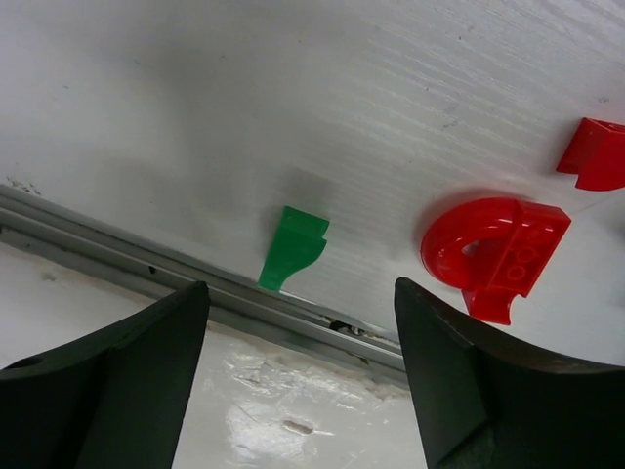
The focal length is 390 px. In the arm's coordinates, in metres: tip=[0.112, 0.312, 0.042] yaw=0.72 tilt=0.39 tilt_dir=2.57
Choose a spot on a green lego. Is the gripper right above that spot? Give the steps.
Green lego: at (298, 243)
Spot straight below the gripper: (307, 260)
Gap right in the picture ≈ -0.001 m
Gap up in the picture ≈ 0.016 m
Picture right, in the arm's axes = (cos(yaw), sin(yaw)) = (cos(0.72), sin(0.72)) = (0.752, 0.659)
Picture up, in the arm's axes = (-sin(yaw), cos(yaw)) = (-0.659, 0.752)
Move = gap right · picture right + gap up · picture up = -0.001 · (0.752, 0.659) + 0.016 · (-0.659, 0.752) = (-0.011, 0.011) m
New position = tip + move = (0.112, 0.312) + (-0.011, 0.011) = (0.101, 0.323) m
Length of the move = √((-0.011)² + 0.011²) = 0.016 m
Lined up (within 0.02 m)? 0.016 < 0.02, so yes
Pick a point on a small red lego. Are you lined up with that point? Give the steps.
Small red lego: at (489, 248)
Spot straight below the gripper: (307, 260)
Gap right in the picture ≈ 0.068 m
Gap up in the picture ≈ 0.016 m
Picture right, in the arm's axes = (cos(yaw), sin(yaw)) = (cos(0.72), sin(0.72)) = (0.752, 0.659)
Picture up, in the arm's axes = (-sin(yaw), cos(yaw)) = (-0.659, 0.752)
Move = gap right · picture right + gap up · picture up = 0.068 · (0.752, 0.659) + 0.016 · (-0.659, 0.752) = (0.041, 0.057) m
New position = tip + move = (0.112, 0.312) + (0.041, 0.057) = (0.153, 0.369) m
Length of the move = √(0.041² + 0.057²) = 0.070 m
Lined up (within 0.02 m)? 0.070 ≥ 0.02, so no
